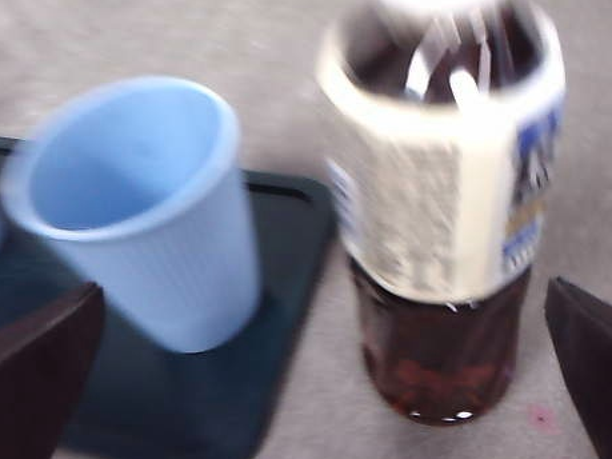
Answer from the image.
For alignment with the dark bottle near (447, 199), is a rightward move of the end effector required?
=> yep
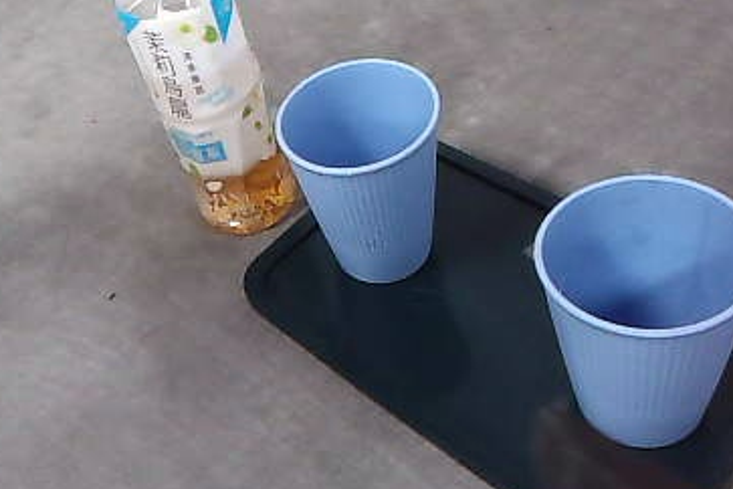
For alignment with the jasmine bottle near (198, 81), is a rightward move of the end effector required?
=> nope
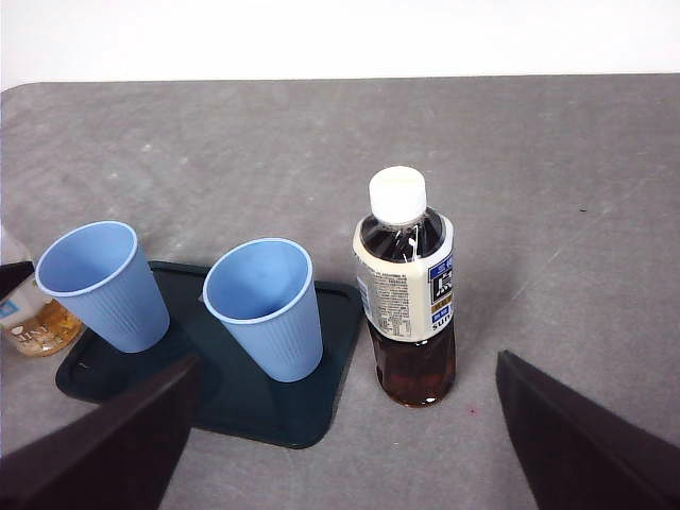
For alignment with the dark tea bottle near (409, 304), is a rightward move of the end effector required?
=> yep
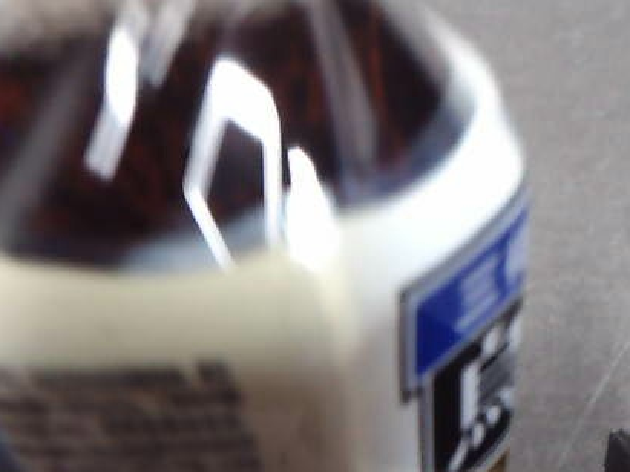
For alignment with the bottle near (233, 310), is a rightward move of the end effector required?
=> nope
